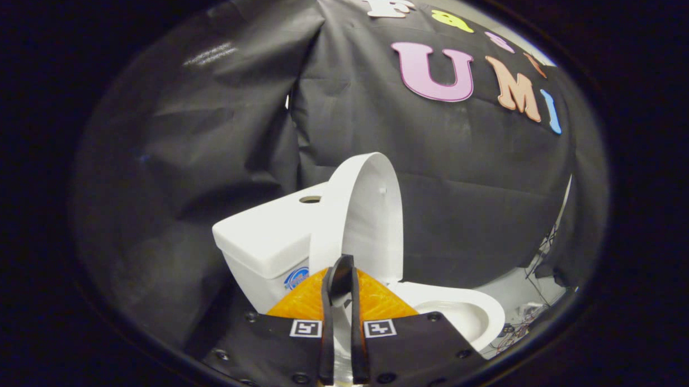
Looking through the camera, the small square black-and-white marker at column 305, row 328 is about 5.8 cm away.
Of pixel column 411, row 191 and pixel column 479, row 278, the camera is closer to pixel column 411, row 191.
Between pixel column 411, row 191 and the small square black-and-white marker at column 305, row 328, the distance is 65.8 cm.
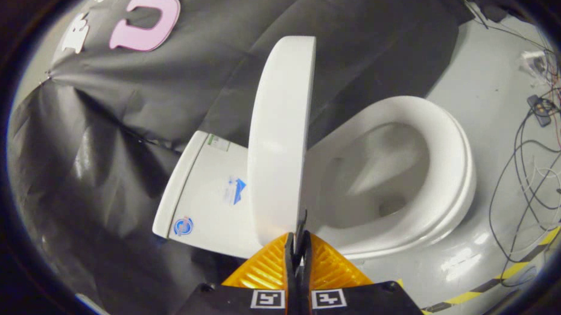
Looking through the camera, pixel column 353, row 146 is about 38.6 cm away.
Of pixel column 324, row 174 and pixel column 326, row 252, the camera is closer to pixel column 326, row 252.
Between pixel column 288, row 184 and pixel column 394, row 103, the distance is 28.8 cm.
